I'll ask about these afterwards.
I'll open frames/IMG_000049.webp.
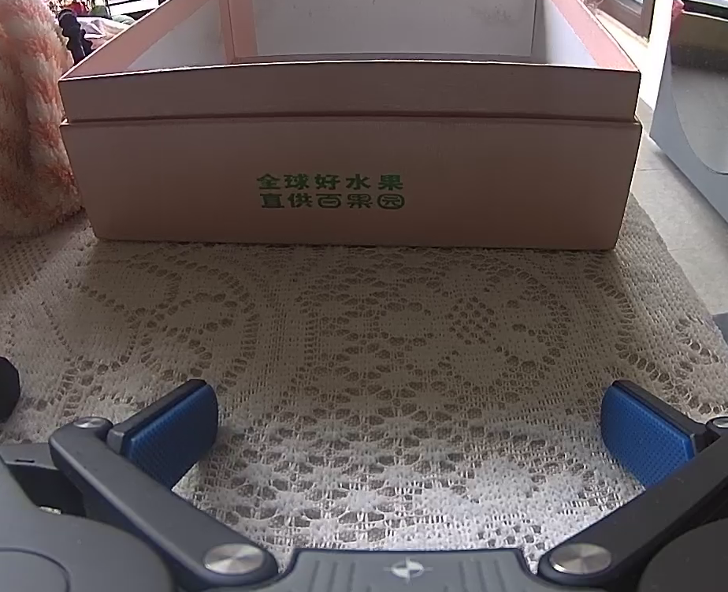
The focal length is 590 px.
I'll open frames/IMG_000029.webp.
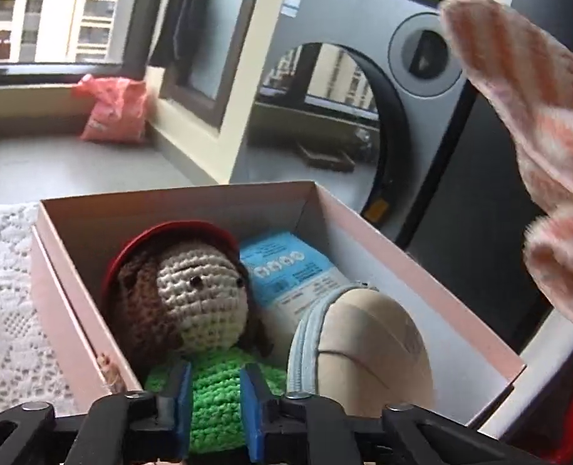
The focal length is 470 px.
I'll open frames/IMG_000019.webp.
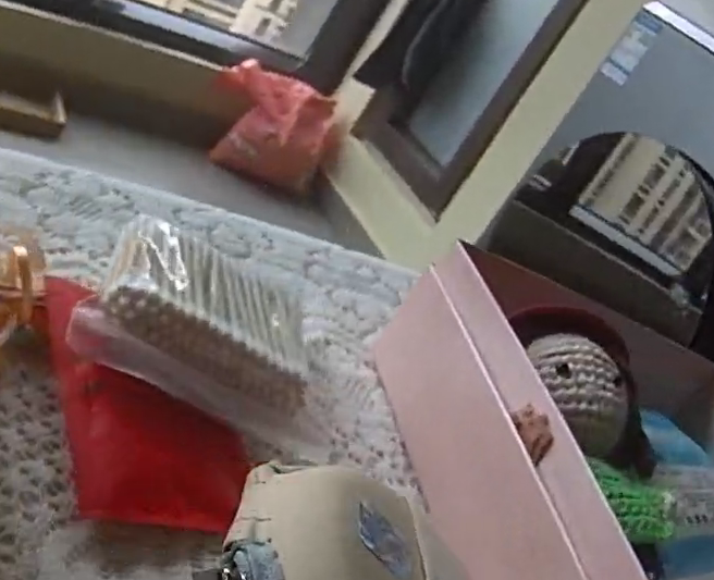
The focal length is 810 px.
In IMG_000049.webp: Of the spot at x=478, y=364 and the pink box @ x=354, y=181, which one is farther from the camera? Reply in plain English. The pink box @ x=354, y=181 is more distant.
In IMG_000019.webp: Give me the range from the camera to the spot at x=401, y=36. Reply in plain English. I'd estimate 186.9 centimeters.
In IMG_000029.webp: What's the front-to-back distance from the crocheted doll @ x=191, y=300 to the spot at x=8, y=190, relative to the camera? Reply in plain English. 107.4 centimeters, approximately.
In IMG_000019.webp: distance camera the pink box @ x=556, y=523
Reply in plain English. Roughly 23.5 centimeters from the viewpoint.
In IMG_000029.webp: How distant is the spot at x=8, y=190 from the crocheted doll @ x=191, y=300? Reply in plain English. The distance is about 135.5 centimeters.
